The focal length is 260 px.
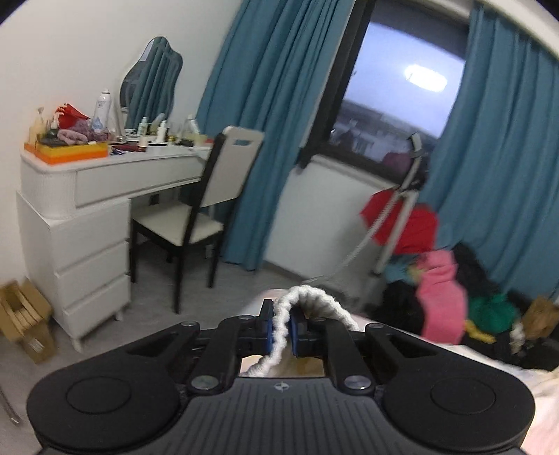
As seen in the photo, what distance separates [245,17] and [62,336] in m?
2.10

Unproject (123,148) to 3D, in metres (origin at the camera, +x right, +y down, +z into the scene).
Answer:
(-0.649, -0.392, 0.918)

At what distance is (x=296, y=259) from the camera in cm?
187.8

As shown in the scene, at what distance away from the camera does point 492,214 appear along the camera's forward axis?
126.1cm

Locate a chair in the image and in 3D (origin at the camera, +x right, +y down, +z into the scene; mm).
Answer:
[228, 172], at (-221, -306, 1122)

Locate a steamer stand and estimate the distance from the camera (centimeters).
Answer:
[401, 217], 108.4 centimeters

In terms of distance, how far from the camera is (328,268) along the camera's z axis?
1.81 metres

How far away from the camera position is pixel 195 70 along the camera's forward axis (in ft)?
4.35

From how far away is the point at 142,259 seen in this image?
63.76 inches

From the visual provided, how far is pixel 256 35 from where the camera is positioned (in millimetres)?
1274

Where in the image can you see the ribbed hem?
(314, 301)

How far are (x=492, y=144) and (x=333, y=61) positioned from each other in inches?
44.49

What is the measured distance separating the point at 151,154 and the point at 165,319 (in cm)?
83.6

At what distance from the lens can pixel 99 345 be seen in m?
0.96

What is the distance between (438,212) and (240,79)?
1.48 metres

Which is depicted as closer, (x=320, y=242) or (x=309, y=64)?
(x=309, y=64)

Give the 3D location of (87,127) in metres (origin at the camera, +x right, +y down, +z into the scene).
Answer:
(-0.751, -0.450, 0.765)

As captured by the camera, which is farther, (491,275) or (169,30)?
(491,275)

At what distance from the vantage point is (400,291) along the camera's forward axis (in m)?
1.25

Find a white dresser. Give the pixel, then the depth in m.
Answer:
(80, 217), 0.699 m

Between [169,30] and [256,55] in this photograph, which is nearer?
[169,30]
